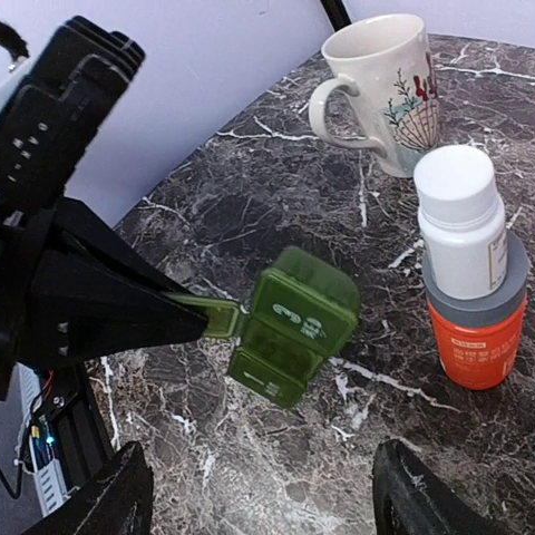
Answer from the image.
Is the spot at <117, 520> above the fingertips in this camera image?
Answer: no
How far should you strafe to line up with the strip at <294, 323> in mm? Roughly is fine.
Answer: 12 to the right
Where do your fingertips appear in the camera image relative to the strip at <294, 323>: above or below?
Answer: below
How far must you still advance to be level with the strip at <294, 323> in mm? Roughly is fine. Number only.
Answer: 62
